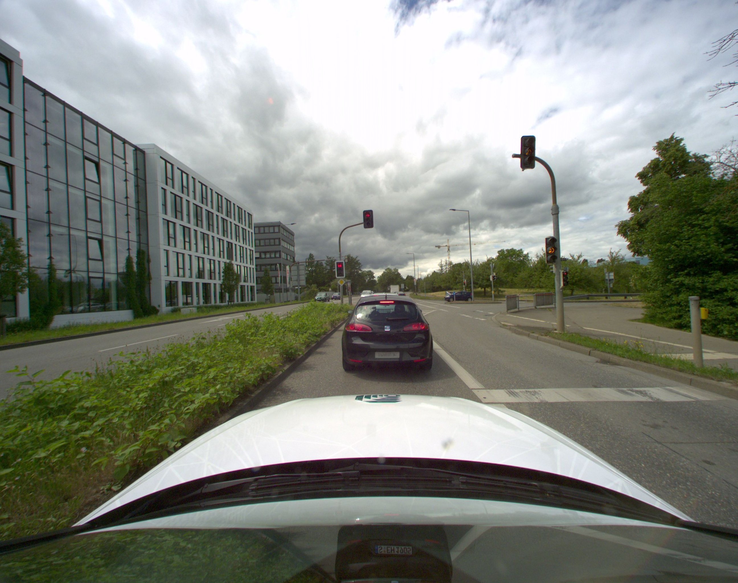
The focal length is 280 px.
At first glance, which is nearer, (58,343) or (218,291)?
(58,343)

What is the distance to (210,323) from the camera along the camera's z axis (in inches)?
584

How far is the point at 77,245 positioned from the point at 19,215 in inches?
386

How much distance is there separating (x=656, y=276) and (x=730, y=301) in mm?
2186

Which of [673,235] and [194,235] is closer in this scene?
[673,235]

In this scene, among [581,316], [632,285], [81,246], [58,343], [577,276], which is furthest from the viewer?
[577,276]

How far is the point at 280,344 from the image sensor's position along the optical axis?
236 inches

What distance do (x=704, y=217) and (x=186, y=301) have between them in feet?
141

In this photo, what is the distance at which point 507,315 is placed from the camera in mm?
15077

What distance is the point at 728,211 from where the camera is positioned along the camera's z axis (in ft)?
27.1

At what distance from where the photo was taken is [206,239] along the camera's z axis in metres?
40.2

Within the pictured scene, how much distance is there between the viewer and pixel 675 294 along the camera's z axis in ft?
33.5

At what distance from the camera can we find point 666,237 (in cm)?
1039

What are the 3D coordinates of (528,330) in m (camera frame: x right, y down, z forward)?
(5.07, 1.33, 9.05)

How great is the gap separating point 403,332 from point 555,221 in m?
7.16

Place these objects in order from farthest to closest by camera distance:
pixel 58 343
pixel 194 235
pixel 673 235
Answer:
pixel 194 235 → pixel 673 235 → pixel 58 343

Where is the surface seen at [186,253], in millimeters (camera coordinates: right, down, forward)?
(-23863, -4567, 35126)

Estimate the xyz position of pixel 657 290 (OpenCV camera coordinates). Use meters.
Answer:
(10.69, 0.02, 10.42)

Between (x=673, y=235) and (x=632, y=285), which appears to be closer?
(x=673, y=235)

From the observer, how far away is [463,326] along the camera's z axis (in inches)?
452

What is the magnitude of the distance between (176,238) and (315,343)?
3505cm

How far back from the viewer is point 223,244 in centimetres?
4408

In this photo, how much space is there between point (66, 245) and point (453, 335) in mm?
36985
